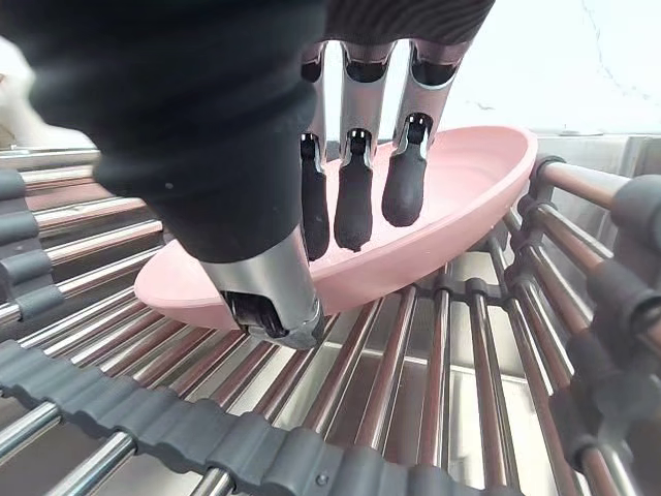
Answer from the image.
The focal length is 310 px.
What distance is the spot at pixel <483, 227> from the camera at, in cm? Approximately 10.6 cm.
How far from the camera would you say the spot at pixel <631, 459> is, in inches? Approximately 3.1 in.
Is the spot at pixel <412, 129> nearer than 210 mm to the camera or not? Yes.
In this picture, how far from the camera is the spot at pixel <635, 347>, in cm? Approximately 7.9 cm.
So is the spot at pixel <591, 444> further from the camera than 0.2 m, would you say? No.
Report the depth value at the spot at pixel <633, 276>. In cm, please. Approximately 8.0 cm.
